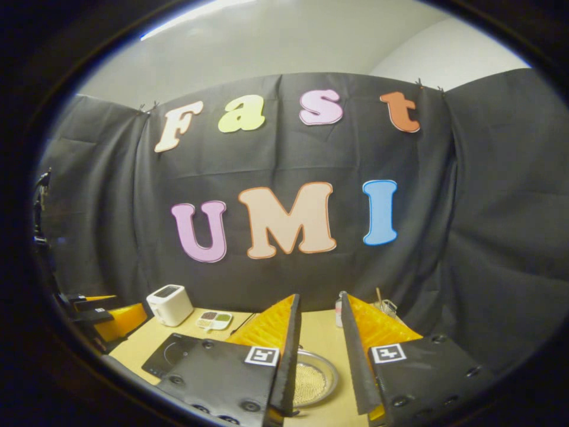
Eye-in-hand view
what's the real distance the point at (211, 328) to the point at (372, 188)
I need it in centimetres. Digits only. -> 97.4
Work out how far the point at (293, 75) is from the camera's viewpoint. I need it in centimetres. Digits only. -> 75.1
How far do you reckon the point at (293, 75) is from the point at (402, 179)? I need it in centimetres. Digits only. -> 82.6
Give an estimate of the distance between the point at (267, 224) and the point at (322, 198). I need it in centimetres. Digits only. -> 24.6
